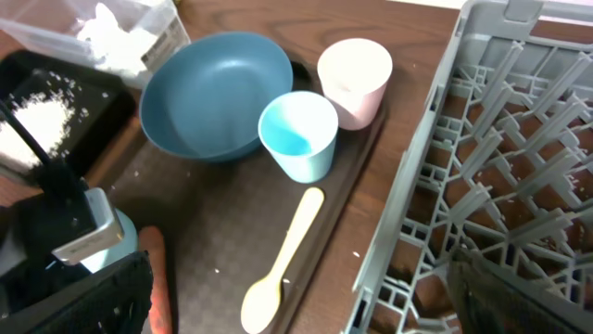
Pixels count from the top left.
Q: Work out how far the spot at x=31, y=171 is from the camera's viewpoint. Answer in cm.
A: 42.5 cm
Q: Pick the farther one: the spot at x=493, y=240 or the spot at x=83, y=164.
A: the spot at x=83, y=164
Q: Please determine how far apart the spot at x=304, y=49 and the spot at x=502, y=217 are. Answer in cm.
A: 33.3 cm
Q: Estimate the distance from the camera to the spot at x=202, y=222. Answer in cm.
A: 34.9 cm
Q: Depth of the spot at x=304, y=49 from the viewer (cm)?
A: 44.9 cm
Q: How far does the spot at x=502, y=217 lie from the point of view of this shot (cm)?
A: 29.7 cm
